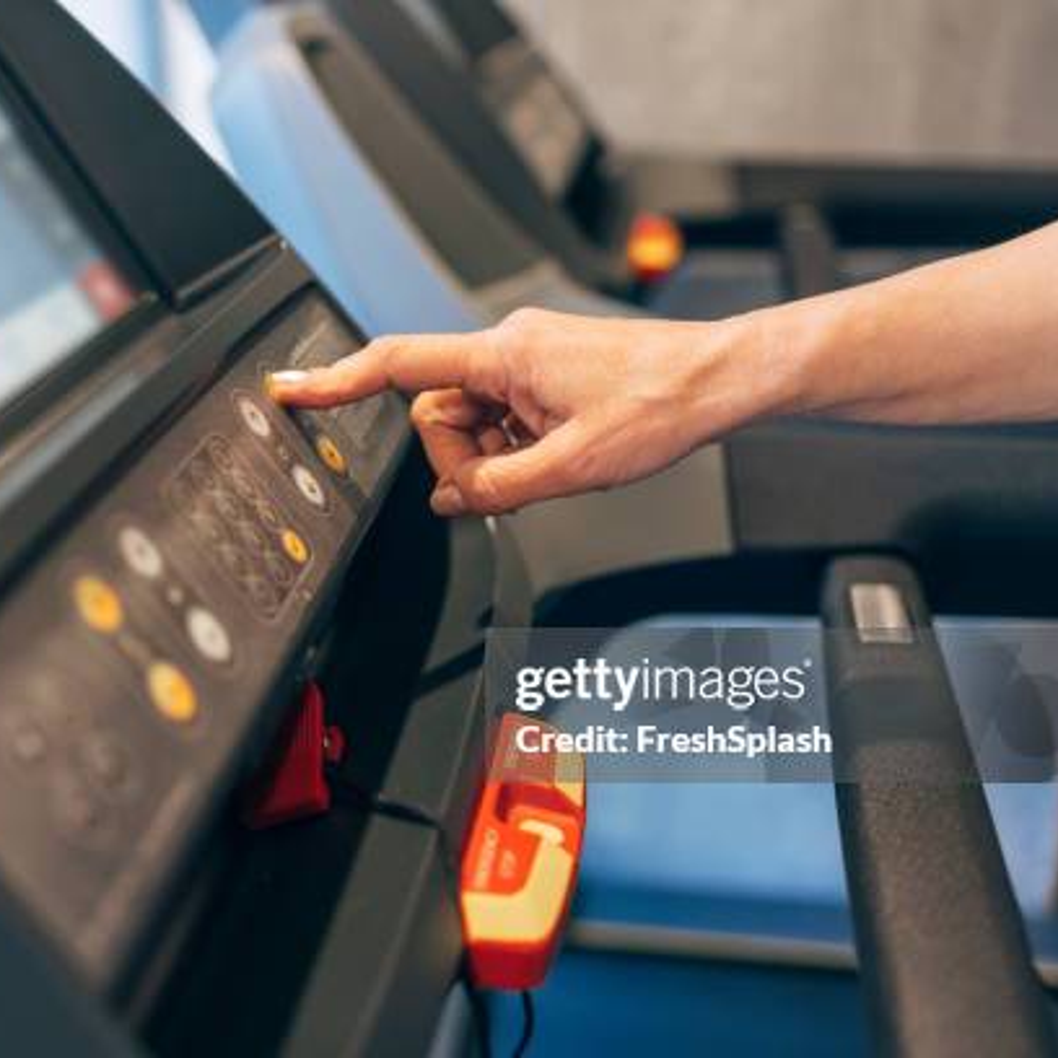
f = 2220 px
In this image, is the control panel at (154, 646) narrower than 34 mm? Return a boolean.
False

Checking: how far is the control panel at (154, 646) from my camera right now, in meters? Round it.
Approx. 0.68 m.

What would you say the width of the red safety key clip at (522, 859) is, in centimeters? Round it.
Approx. 4 cm.

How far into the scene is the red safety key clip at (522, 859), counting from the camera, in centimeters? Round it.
Approx. 79 cm.

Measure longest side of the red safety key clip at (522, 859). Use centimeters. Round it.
Approx. 10 cm.

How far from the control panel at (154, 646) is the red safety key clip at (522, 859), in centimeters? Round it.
Approx. 18 cm.

